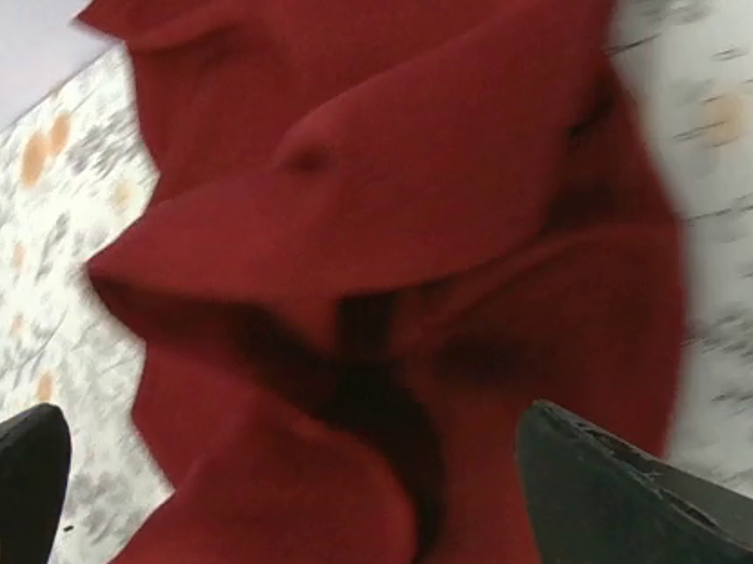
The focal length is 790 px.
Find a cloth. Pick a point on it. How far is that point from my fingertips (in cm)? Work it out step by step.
Where the fingertips would meet: at (291, 421), depth ≈ 14.9 cm
Cloth: at (387, 271), depth ≈ 18.5 cm
Ahead = object depth - fingertip depth = 18.5 - 14.9 = 3.6 cm
Right of the fingertips ≈ 2.2 cm
Down from the fingertips ≈ -3.1 cm
Total distance = sqrt(ahead^2 + right^2 + down^2) = sqrt(3.6^2 + 2.2^2 + (-3.1)^2) = 5.2 cm
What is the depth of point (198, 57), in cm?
34.4
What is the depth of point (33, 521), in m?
0.128
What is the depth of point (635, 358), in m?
0.192
